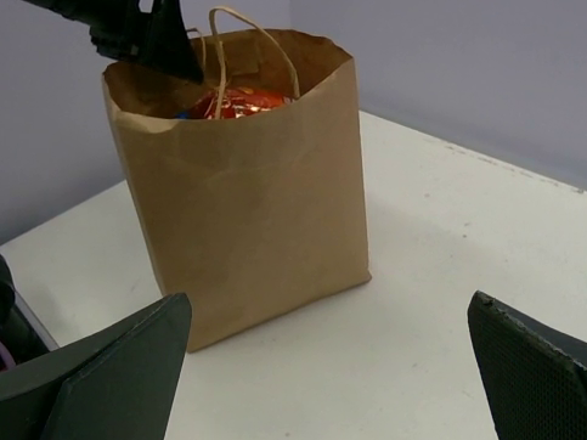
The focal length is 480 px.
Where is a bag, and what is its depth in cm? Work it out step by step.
Pixel: (248, 214)
Edges: (133, 200), (360, 132)
Size in the image = √((360 - 133)² + (200 - 132)²) = 237 px
True size ≈ 23.2 cm
Depth = focal length × true size / size in the image = 480 × 23.2 / 237 = 47.0 cm
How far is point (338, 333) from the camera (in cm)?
58.5
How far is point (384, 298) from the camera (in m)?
0.62
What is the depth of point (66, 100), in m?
0.80
